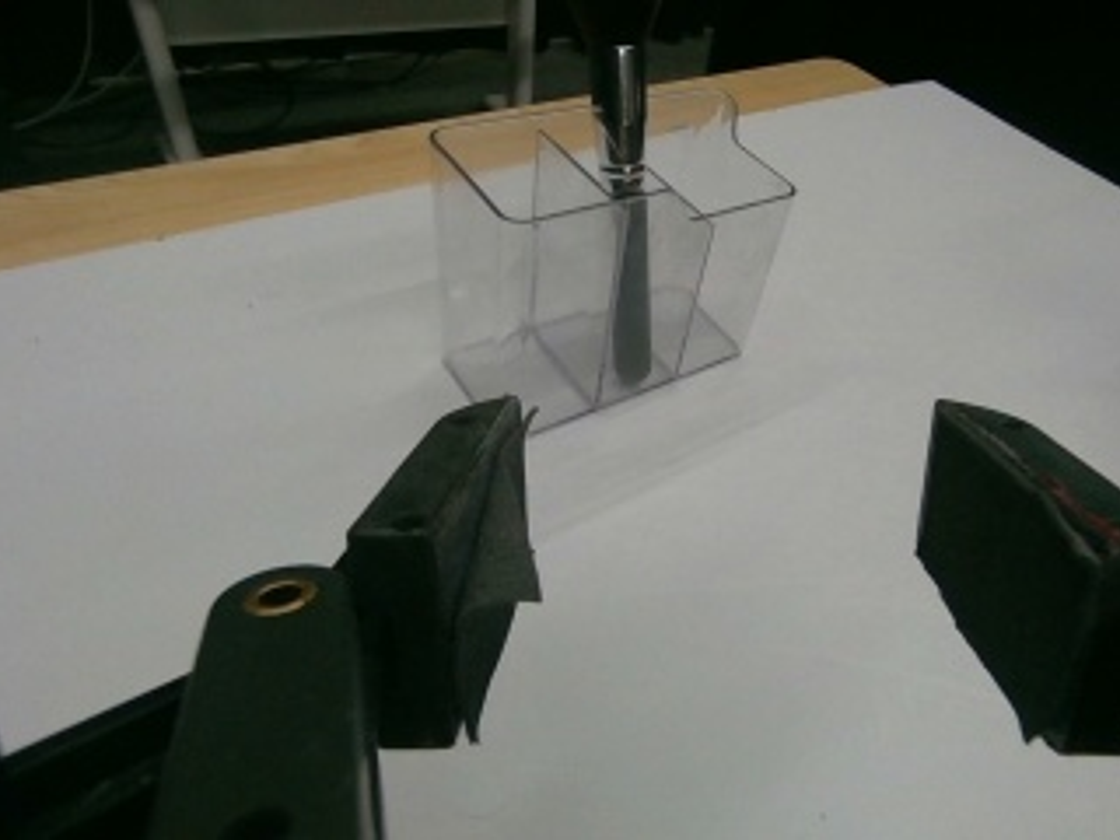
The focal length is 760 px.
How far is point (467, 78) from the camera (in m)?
2.034
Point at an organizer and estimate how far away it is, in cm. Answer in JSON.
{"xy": [586, 320], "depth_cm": 27.3}
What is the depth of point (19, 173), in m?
1.450
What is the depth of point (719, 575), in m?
0.274
